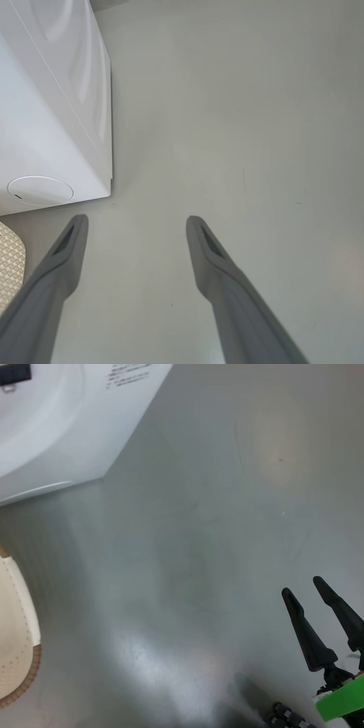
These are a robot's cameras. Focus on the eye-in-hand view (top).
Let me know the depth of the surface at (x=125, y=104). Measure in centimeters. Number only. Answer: 58.4
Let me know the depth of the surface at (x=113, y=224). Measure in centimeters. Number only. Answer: 42.6
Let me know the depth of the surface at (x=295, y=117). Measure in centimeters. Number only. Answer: 51.6
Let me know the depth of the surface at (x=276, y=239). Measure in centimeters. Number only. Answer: 39.9
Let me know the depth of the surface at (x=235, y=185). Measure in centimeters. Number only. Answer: 45.1
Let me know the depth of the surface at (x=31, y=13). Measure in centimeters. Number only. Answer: 23.6
